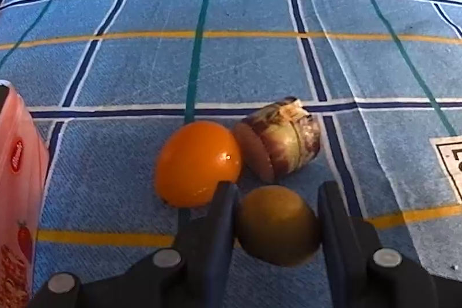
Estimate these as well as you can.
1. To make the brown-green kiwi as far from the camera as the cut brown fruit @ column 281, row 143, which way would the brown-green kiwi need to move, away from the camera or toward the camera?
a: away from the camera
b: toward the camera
a: away from the camera
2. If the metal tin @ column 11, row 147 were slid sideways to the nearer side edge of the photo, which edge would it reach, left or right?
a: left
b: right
a: left
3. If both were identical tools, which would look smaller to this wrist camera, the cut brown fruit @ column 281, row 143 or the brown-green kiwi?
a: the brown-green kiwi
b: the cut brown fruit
b: the cut brown fruit
